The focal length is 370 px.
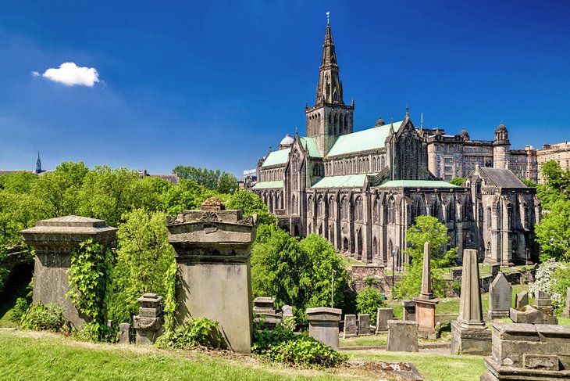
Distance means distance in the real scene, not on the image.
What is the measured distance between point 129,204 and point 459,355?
93.9ft

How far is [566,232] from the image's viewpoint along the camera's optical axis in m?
36.7

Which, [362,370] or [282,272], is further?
[282,272]

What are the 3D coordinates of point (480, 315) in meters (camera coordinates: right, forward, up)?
(6.00, 11.30, -3.83)

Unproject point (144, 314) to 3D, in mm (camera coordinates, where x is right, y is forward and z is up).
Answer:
(-3529, 9219, -3089)

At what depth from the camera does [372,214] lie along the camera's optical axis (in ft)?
148

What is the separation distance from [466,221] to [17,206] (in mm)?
46462

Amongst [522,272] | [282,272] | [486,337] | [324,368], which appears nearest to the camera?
[324,368]

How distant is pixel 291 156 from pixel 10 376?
59.4 metres

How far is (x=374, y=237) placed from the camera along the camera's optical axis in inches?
1752

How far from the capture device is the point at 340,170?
58.4 m

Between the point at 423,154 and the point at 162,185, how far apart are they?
3501 centimetres

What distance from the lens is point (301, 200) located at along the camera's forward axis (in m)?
59.6

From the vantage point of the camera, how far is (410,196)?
134ft

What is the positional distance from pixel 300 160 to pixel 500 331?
5548 centimetres

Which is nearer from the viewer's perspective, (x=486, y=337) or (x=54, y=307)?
(x=54, y=307)

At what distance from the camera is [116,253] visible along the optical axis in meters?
21.8

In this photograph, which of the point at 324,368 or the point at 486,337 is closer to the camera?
the point at 324,368

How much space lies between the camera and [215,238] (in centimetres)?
589

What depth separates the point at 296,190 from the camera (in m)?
61.3

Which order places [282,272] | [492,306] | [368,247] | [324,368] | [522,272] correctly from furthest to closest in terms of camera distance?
[368,247], [522,272], [282,272], [492,306], [324,368]

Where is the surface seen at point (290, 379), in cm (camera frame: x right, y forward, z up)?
(7, 521, -267)

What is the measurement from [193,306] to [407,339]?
27.1ft
